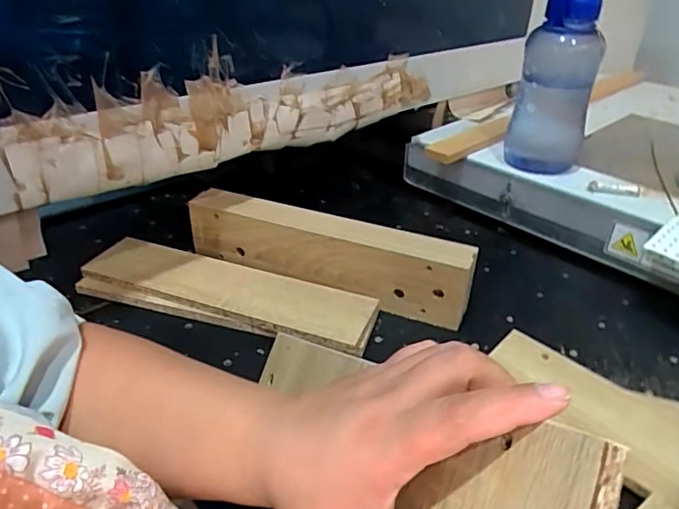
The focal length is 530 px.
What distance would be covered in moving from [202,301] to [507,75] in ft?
2.409

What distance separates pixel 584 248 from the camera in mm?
742

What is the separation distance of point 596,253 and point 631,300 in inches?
3.03

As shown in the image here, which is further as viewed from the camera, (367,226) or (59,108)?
(367,226)

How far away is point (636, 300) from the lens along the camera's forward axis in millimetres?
695

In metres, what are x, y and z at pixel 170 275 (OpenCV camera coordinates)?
(-0.216, 0.026, 0.674)

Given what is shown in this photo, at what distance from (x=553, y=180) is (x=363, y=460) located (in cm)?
65.8

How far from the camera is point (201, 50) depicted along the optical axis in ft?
1.921

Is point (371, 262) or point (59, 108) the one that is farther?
point (371, 262)

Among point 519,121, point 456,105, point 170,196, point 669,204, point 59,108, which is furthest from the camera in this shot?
point 456,105

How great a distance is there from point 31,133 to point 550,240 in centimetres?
66.9

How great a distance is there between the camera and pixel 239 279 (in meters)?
0.678

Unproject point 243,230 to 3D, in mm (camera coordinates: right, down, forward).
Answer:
(-124, -31, 686)

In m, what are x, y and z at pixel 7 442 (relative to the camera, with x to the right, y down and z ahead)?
(-0.142, 0.081, 0.227)

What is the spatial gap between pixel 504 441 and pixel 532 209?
2.039 ft

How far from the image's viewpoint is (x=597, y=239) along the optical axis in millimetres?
720

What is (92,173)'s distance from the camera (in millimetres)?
549

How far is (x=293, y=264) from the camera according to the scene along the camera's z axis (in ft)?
2.253

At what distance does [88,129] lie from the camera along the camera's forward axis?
1.739 feet

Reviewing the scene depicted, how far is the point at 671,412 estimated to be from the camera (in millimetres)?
509

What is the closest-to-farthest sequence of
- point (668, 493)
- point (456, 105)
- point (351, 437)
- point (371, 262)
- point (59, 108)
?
point (351, 437) < point (668, 493) < point (59, 108) < point (371, 262) < point (456, 105)

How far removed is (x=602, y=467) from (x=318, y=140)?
0.662 m

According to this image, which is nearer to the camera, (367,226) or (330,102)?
(367,226)
